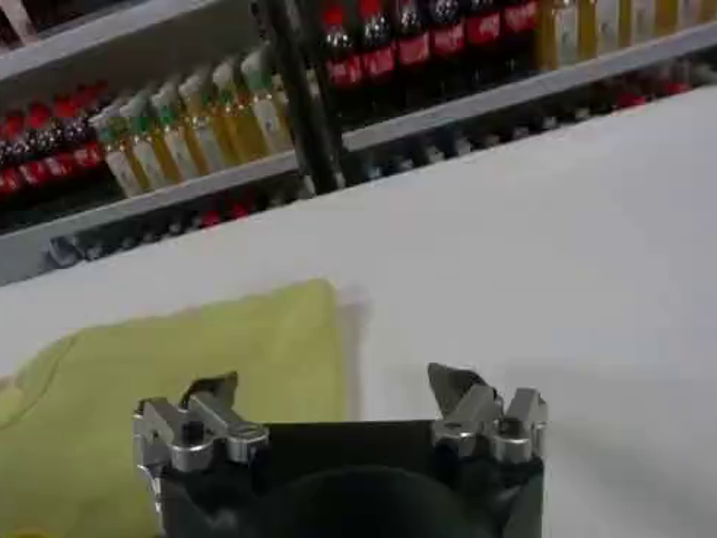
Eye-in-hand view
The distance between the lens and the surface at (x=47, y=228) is 110 cm.
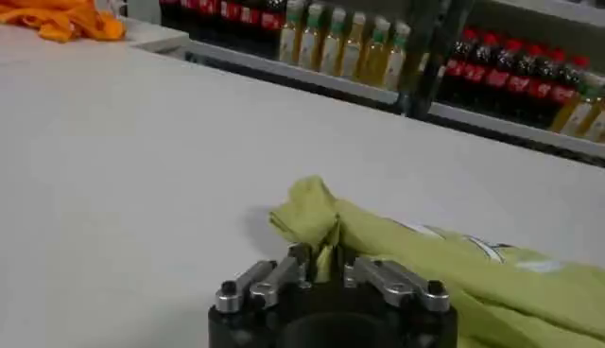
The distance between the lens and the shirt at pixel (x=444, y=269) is 23 cm.
